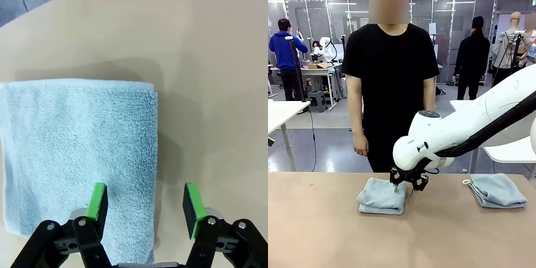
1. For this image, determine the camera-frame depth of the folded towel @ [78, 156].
17.1 cm
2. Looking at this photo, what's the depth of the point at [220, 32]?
13.0 cm
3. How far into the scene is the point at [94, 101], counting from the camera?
15.1 cm
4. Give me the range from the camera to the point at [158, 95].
15.6 cm
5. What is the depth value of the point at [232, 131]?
14.5 cm
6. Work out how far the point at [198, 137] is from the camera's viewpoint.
15.4 cm
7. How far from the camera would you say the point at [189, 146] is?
15.8 cm
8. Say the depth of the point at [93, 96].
15.1 cm
